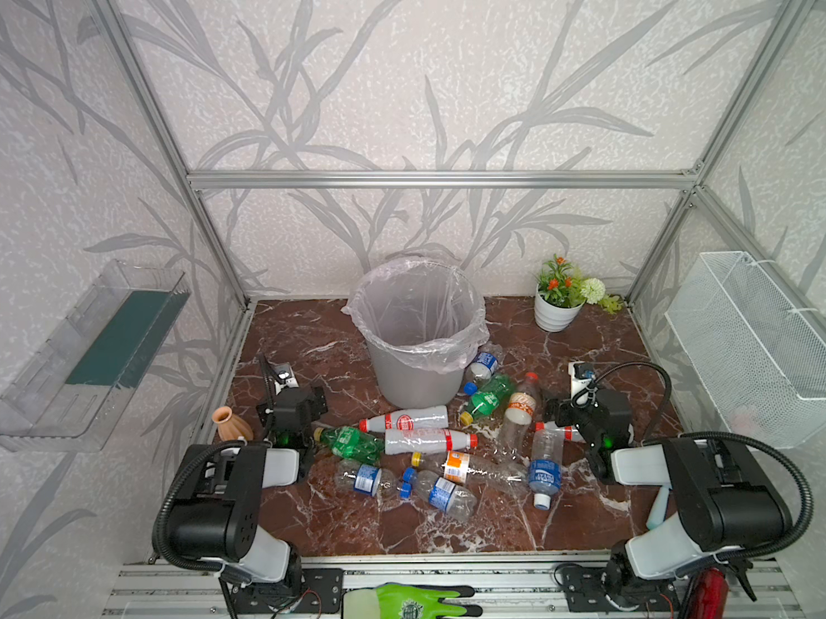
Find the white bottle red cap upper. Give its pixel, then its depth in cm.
(436, 417), 91.7 cm
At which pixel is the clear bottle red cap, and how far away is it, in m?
(521, 409), 0.933 m
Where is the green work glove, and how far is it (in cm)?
(395, 616), 71.4 cm
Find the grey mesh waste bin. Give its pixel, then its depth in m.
(400, 379), 0.918 m
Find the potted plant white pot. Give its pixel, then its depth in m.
(550, 318), 1.094 m
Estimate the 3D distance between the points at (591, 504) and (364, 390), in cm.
56.9
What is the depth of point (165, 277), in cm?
88.5
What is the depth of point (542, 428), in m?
0.939
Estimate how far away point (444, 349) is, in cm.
75.9
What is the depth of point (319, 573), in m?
0.766
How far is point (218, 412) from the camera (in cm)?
85.7
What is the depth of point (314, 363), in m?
1.086
